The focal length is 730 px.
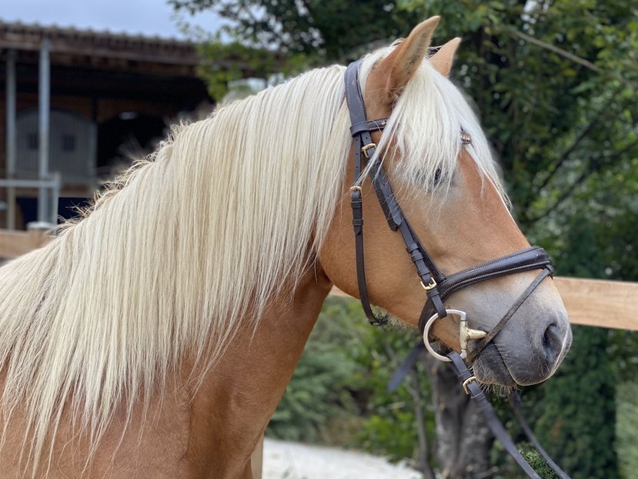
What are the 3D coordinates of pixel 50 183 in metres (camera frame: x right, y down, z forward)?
(-2.88, -0.60, 7.82)

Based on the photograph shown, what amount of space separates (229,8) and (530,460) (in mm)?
3918

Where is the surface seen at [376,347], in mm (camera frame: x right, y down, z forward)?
(340, 637, 4263)

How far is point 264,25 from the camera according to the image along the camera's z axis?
444 centimetres

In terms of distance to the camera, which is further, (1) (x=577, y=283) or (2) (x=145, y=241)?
(1) (x=577, y=283)

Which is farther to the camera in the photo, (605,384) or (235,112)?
(605,384)

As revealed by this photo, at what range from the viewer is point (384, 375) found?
4.28 m

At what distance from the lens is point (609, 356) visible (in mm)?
3780

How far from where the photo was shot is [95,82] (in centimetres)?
979

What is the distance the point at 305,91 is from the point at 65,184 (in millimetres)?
8607

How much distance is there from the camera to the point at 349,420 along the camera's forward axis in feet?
27.1

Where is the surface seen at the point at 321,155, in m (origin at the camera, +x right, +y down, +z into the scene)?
(0.01, -0.18, 1.58)

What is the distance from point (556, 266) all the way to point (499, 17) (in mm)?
1236

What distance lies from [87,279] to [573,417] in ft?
8.47

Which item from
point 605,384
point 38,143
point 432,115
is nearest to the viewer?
point 432,115

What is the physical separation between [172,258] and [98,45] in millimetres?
7307

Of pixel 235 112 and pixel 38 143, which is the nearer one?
pixel 235 112

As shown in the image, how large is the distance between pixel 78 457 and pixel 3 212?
25.6ft

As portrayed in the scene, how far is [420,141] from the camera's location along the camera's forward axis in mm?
1490

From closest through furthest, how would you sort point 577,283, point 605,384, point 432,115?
point 432,115, point 577,283, point 605,384

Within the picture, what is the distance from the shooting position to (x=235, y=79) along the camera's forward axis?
16.6ft

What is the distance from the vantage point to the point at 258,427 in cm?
165

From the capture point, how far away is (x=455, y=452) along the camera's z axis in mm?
3829
